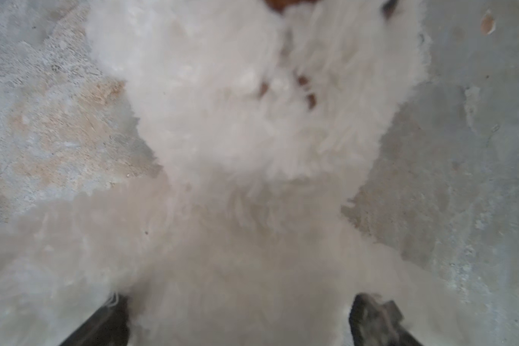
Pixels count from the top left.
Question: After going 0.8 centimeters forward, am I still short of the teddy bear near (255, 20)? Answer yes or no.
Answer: Yes.

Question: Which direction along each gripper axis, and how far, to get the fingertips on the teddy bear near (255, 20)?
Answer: Right 0.7 centimeters, up 8.8 centimeters, forward 2.0 centimeters.

